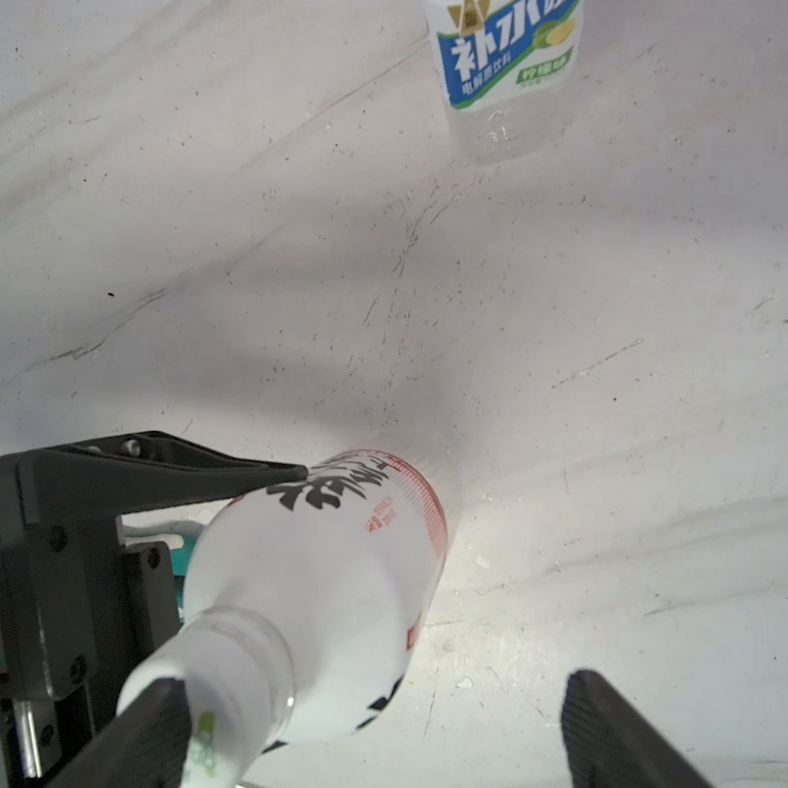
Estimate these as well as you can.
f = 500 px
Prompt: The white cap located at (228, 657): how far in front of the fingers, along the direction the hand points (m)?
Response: about 0.009 meters

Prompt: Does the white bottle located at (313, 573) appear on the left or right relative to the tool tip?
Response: left

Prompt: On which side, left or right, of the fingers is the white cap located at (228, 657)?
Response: left

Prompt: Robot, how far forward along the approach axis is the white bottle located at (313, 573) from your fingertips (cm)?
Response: about 4.0 centimeters

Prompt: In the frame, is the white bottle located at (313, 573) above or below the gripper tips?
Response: above

